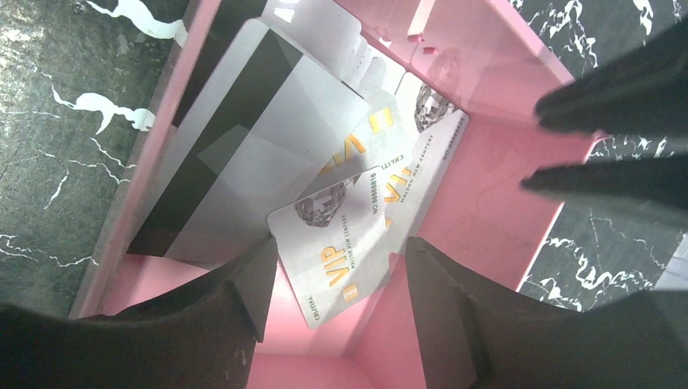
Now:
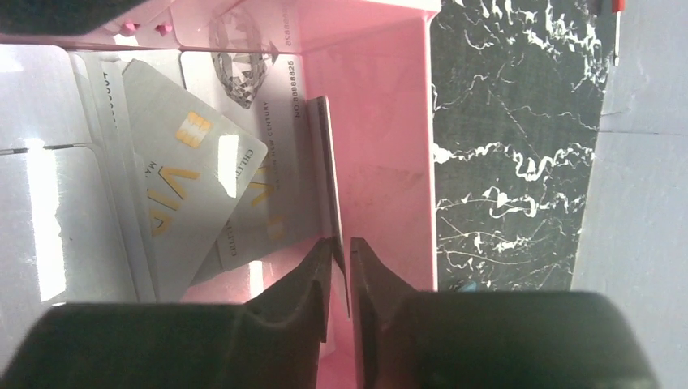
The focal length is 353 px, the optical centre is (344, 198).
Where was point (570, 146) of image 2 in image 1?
[633, 272]
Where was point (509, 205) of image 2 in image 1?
[558, 301]
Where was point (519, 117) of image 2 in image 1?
[598, 227]
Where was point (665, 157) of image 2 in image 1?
out of view
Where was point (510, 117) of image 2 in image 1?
[591, 223]
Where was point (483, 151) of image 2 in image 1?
[557, 243]
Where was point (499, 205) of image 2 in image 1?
[550, 297]
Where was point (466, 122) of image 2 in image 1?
hidden
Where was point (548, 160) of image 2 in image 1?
[607, 276]
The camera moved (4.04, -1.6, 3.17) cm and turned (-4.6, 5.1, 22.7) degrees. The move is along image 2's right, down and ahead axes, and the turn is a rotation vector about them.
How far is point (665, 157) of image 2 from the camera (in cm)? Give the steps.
Same point in image 1: out of view, so can't triangulate
Depth ≈ 42.4 cm
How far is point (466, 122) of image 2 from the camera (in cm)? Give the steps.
Same point in image 1: hidden, so can't triangulate
Depth ≈ 26.1 cm
